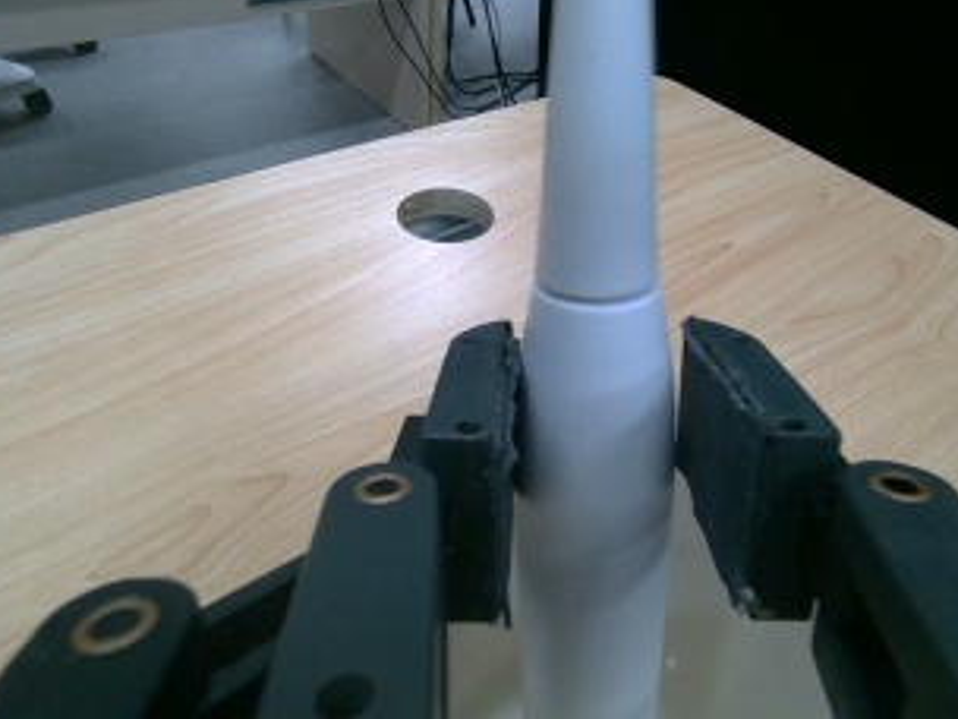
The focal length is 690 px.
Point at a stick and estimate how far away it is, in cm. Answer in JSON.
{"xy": [600, 200], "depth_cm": 8.9}
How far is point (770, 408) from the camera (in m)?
0.08
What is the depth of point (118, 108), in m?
1.55
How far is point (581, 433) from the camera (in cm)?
9.2
